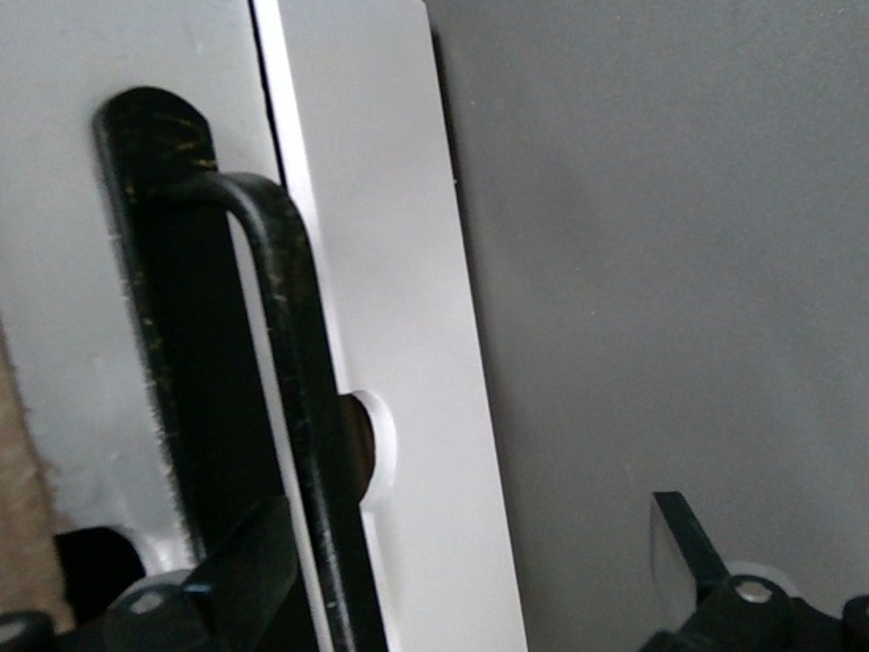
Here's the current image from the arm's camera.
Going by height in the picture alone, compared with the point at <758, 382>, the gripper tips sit lower.
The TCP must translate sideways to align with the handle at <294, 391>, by 3.8 cm left.
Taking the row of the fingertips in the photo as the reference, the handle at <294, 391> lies above it.
